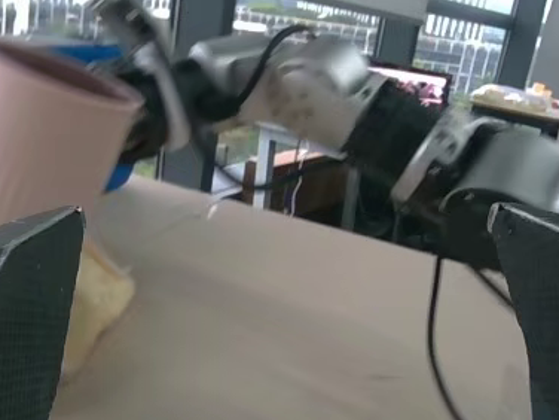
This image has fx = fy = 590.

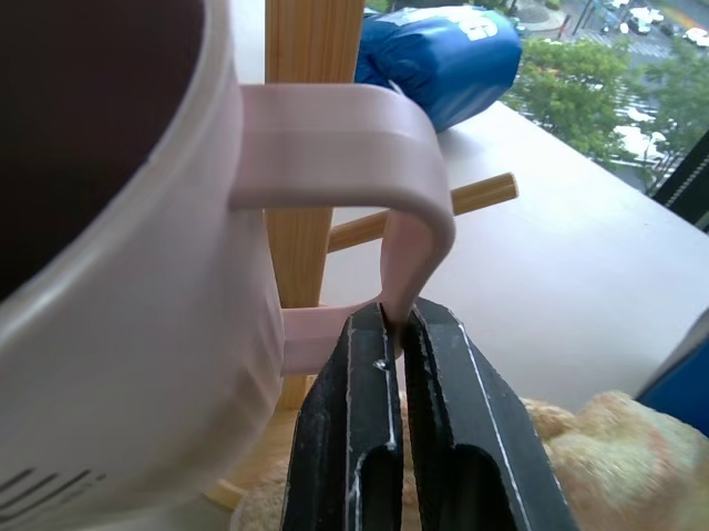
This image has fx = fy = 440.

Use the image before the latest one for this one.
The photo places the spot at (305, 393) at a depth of 397 mm.
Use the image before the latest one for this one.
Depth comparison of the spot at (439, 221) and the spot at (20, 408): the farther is the spot at (439, 221).
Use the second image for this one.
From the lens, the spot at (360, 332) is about 79 mm away.
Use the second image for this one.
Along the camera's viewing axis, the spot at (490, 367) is 71 mm out.
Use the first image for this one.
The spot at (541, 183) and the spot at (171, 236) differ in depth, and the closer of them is the spot at (541, 183).
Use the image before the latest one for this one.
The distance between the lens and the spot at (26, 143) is 282 mm.
